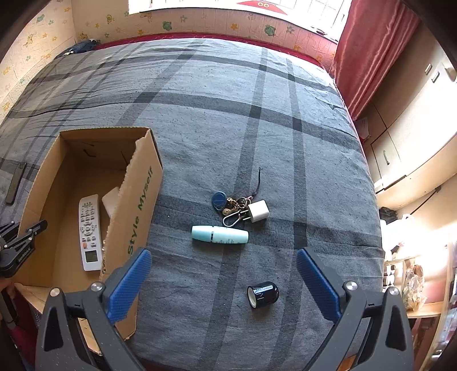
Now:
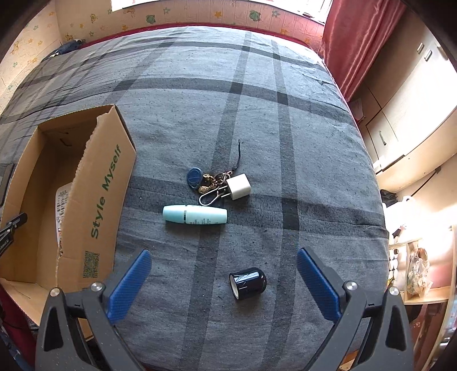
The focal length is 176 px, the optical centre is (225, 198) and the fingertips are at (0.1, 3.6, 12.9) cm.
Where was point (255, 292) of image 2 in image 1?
[269, 302]
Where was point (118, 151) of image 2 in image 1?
[151, 173]
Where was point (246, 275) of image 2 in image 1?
[263, 287]
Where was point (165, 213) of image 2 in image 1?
[193, 232]
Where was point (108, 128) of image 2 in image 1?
[144, 152]
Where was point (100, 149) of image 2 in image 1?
[138, 172]
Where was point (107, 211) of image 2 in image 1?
[140, 228]
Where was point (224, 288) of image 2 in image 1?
[242, 299]
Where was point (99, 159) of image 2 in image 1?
[137, 182]
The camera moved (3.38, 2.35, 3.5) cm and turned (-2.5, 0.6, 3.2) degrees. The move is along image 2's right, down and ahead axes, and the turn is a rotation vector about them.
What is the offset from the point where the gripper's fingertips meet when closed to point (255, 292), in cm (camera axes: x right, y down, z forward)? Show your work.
Same point in image 1: (269, 302)
Lens distortion: too large to triangulate
Depth by eye ≈ 19.2 cm
Right of the camera ≈ 3.7 cm
Down from the camera ≈ 11.6 cm
Offset = (right, down, depth) - fingertips = (3.7, 11.6, 19.2) - (0.1, 3.6, 12.9) = (3.6, 8.0, 6.3) cm
Would closing now pinch that exact spot? no
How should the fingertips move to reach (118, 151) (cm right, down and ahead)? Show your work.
Same point in image 1: (151, 173)
Lens distortion: too large to triangulate
Depth by eye ≈ 20.9 cm
Right of the camera ≈ -15.0 cm
Down from the camera ≈ -6.5 cm
Offset = (right, down, depth) - fingertips = (-15.0, -6.5, 20.9) - (0.1, 3.6, 12.9) = (-15.1, -10.1, 8.0) cm
Would closing now pinch that exact spot? no
